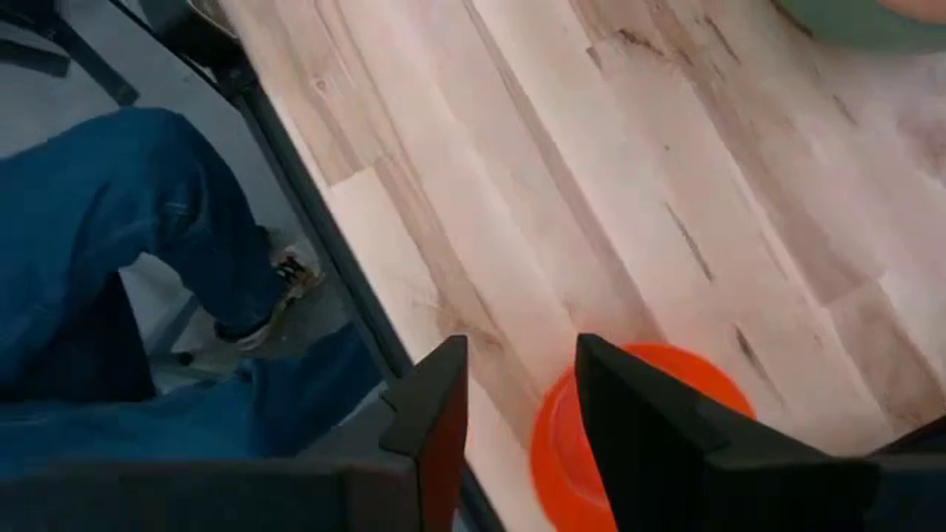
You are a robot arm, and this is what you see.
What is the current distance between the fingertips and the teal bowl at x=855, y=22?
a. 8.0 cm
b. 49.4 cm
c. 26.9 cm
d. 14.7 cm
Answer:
c
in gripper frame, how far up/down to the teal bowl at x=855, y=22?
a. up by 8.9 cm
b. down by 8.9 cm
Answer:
a
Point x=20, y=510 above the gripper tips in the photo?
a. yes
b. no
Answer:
b
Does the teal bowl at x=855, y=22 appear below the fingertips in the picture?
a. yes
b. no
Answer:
b
